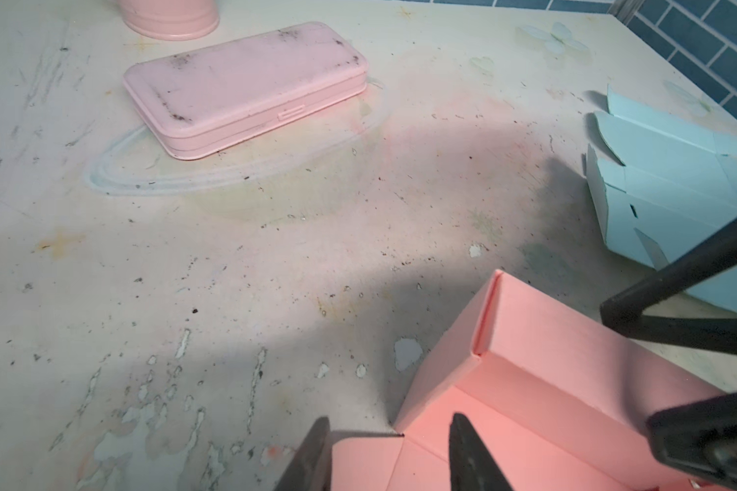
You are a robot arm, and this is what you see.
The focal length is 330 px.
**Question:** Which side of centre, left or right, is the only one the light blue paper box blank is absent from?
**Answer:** left

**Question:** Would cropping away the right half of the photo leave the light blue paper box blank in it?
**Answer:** no

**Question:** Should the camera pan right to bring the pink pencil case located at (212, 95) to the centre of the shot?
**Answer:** no

